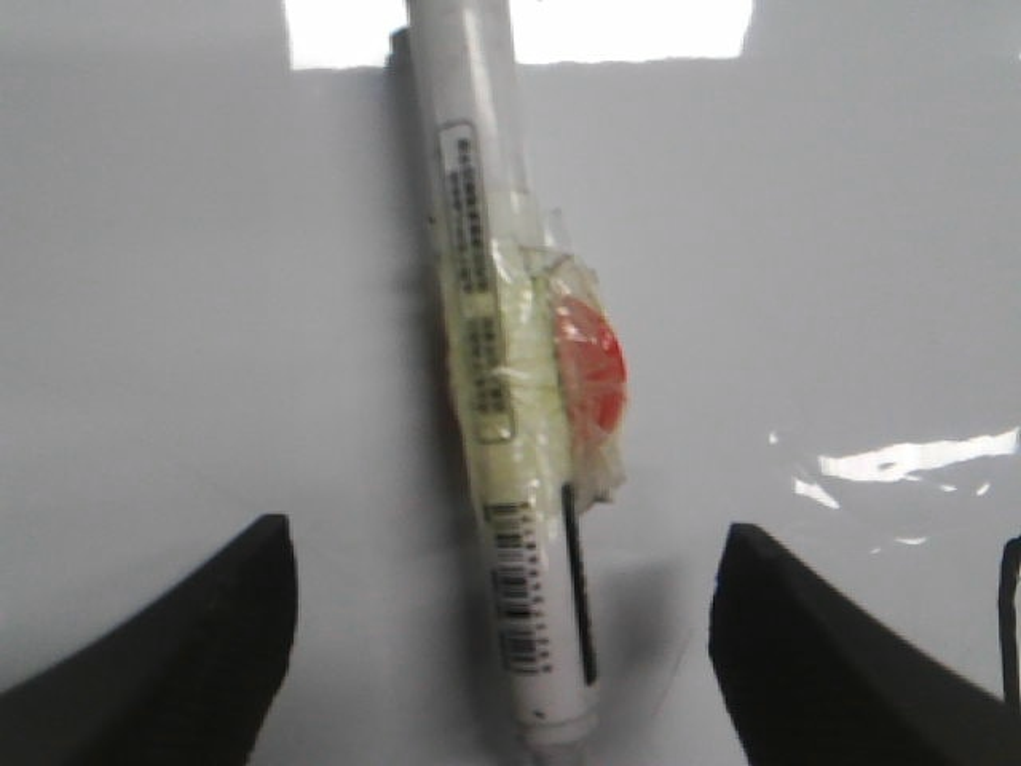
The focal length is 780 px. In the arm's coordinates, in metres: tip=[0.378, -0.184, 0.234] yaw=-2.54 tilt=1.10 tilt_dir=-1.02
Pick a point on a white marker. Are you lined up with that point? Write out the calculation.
White marker: at (493, 401)
Going straight down, the gripper lands at: (508, 574)
Error right in the image ≈ -0.005 m
Error up in the image ≈ 0.017 m
Image right, in the arm's axes = (cos(yaw), sin(yaw)) = (cos(-2.54), sin(-2.54)) = (-0.824, -0.566)
Image up, in the arm's axes = (-sin(yaw), cos(yaw)) = (0.566, -0.824)
Move = error right * image right + error up * image up = -0.005 * (-0.824, -0.566) + 0.017 * (0.566, -0.824) = (0.014, -0.011) m
New position = tip + move = (0.378, -0.184) + (0.014, -0.011) = (0.392, -0.195) m
Distance to move = sqrt(0.014^2 + (-0.011)^2) = 0.018 m
Lined up (within 0.02 m)? 0.018 < 0.02, so yes
